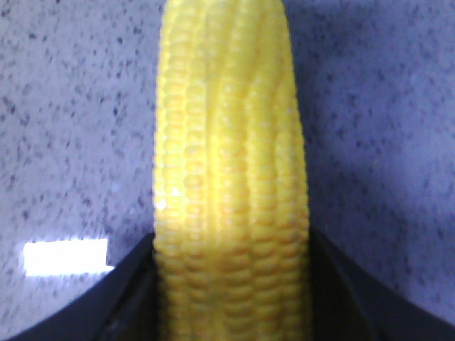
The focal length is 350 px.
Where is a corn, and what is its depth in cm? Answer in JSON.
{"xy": [231, 199], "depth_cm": 9.0}
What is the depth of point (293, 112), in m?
0.10
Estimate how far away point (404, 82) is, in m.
0.14
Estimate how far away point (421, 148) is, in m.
0.14
